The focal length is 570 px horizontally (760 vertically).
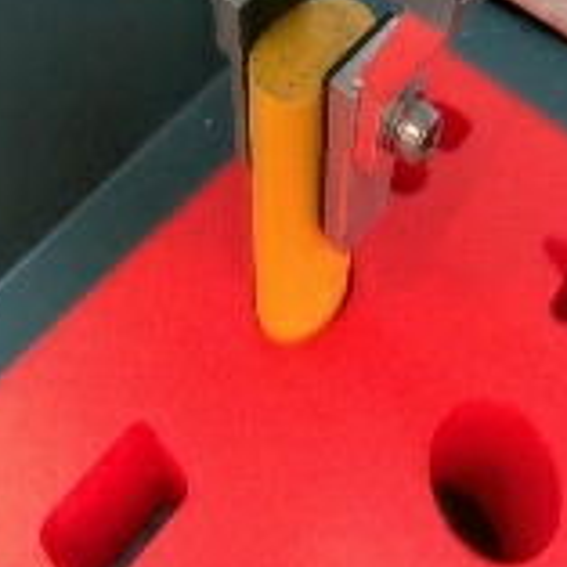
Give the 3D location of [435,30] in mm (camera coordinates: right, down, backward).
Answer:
(27, -33, -99)

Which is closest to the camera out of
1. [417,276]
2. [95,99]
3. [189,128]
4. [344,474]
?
[344,474]

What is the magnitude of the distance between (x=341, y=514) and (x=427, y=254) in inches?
2.84

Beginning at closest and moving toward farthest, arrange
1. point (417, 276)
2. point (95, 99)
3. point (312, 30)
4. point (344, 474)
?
1. point (312, 30)
2. point (344, 474)
3. point (417, 276)
4. point (95, 99)

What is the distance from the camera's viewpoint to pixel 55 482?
0.488 ft

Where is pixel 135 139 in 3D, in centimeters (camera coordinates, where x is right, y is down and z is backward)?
(-7.2, -5.3, -27.6)

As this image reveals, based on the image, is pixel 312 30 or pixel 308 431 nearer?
pixel 312 30

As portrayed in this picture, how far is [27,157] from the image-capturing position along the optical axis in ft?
0.787

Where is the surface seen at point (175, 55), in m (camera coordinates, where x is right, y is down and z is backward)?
(-0.054, -0.084, -0.279)

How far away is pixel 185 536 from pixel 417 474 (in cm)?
6.2

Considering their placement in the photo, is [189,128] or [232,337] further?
[189,128]

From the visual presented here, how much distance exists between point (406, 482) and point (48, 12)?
0.640ft

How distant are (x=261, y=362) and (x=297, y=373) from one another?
11 mm

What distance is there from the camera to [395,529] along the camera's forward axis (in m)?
0.143

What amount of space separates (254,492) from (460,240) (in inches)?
3.64

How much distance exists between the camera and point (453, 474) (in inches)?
7.29

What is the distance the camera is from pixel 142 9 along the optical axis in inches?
10.22

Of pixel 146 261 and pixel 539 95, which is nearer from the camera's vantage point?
pixel 146 261

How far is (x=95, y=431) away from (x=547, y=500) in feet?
0.413

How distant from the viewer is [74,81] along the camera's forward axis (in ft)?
0.806

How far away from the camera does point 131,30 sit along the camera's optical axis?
0.259 metres

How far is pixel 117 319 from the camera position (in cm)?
17.2

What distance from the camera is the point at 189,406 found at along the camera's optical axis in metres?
0.159
